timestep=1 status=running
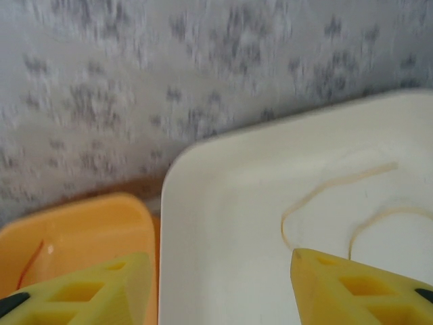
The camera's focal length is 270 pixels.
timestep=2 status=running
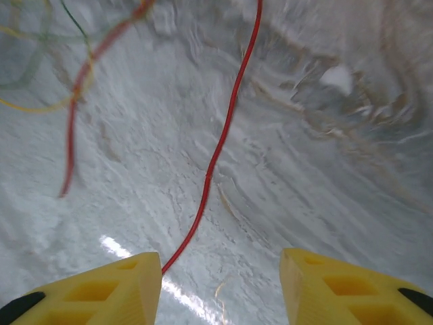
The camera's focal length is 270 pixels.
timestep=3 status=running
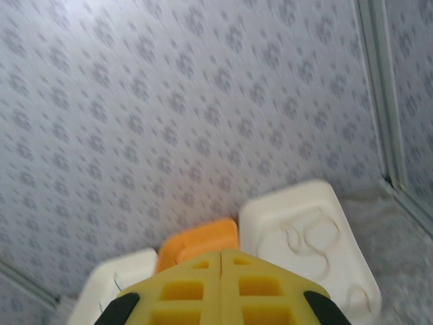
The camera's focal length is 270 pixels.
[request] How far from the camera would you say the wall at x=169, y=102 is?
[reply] Estimated at 60.7 centimeters.
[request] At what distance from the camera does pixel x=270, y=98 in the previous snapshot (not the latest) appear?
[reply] That's 18.0 centimeters.
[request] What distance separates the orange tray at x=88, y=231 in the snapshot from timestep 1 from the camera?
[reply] It's 33.3 centimeters away.
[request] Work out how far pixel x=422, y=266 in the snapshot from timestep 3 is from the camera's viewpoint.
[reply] It's roughly 50.5 centimeters from the lens.
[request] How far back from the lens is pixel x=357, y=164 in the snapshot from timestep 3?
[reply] 71.4 centimeters from the camera.
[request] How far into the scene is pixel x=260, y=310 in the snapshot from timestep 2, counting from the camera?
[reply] Estimated at 16.4 centimeters.
